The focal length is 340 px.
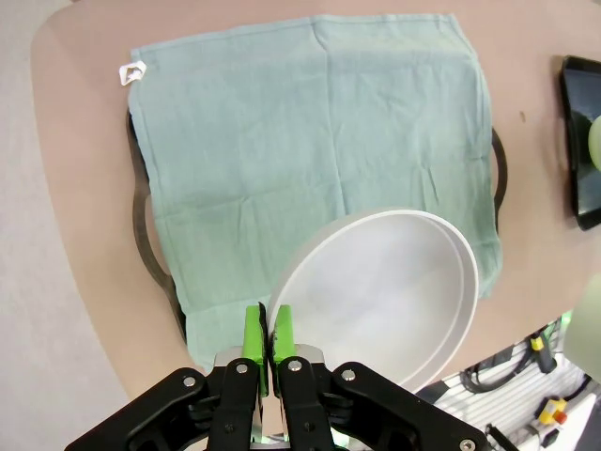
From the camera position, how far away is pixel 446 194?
37.7 cm

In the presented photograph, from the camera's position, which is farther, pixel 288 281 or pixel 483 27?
pixel 483 27

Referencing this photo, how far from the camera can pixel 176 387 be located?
0.10m

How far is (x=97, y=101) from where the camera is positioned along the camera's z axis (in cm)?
30.2

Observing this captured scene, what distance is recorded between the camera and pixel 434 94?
1.132ft

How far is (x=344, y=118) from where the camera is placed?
340mm

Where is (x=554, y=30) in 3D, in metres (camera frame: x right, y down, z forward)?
(0.435, -0.336, 0.370)

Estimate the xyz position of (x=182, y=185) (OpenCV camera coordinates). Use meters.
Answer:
(-0.111, -0.047, 0.327)

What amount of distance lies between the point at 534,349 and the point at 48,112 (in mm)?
1004

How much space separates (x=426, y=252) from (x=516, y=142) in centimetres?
35.2

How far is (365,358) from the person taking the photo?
0.616ft

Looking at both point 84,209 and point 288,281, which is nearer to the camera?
point 288,281

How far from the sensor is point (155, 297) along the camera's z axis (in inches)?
13.91

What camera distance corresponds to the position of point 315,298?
0.572 ft

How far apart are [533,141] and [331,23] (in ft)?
1.08

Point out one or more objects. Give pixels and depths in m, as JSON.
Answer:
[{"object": "white bowl", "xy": [385, 291], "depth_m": 0.182}]

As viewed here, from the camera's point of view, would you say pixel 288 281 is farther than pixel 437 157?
No

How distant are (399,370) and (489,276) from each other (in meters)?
0.28
